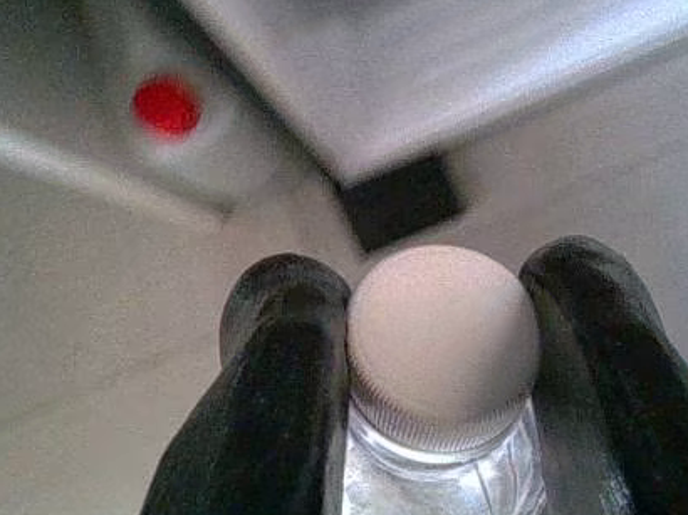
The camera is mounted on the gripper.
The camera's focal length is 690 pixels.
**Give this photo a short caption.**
Gripper holding a clear bottle with a pale cap

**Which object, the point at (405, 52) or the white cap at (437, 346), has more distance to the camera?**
point at (405, 52)

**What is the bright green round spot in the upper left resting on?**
The round spot is red, not green.

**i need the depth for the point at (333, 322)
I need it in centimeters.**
8.3

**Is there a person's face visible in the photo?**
No, there is no face in view.

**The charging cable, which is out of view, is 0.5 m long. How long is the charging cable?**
0.5 m

